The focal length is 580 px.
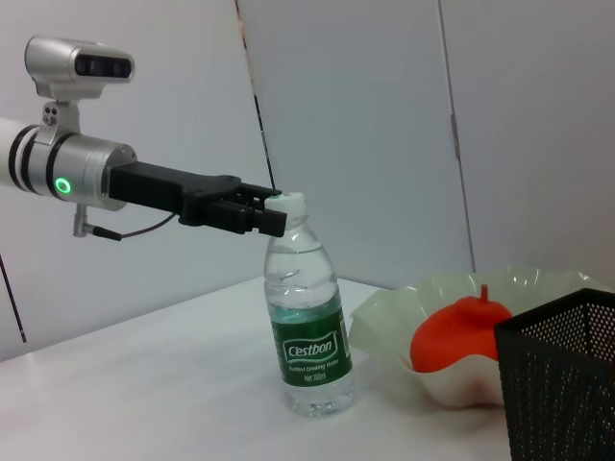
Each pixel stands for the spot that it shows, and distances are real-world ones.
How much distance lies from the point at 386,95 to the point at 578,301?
1.296 ft

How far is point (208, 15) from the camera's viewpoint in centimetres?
87.4

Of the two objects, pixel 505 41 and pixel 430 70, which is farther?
pixel 430 70

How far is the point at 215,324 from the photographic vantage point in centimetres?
75.0

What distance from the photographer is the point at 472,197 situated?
1.982 feet

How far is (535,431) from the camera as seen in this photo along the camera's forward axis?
0.30 meters

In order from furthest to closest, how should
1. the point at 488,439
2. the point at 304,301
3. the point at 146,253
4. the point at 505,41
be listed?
the point at 146,253, the point at 505,41, the point at 304,301, the point at 488,439

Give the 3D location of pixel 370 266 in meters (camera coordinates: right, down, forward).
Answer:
(0.077, 0.048, 0.787)

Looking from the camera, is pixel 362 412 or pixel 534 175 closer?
pixel 362 412

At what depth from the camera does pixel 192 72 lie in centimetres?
86.9

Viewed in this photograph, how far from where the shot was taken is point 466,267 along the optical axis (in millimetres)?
638

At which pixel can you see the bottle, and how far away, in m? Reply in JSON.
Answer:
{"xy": [309, 336], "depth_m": 0.453}

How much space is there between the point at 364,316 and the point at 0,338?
1.726ft

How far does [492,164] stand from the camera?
57.1cm

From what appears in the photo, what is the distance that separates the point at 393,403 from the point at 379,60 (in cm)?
38.9

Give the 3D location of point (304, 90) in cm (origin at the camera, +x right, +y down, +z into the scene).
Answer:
(-1.3, -19.5, 80.8)

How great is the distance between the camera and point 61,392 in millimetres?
621

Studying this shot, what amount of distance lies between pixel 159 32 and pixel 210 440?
1.978ft
